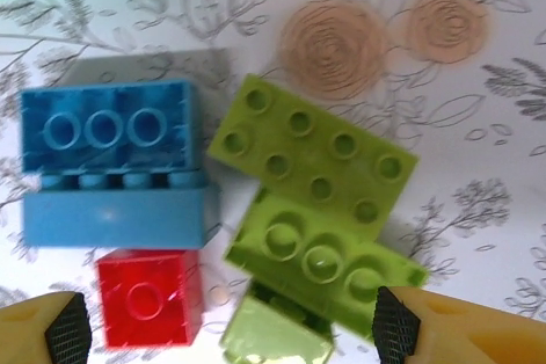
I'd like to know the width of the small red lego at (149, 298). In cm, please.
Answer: approximately 3.6 centimeters
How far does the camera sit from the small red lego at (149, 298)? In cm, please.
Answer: approximately 15.6 centimeters
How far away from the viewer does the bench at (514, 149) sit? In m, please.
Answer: approximately 0.158 meters
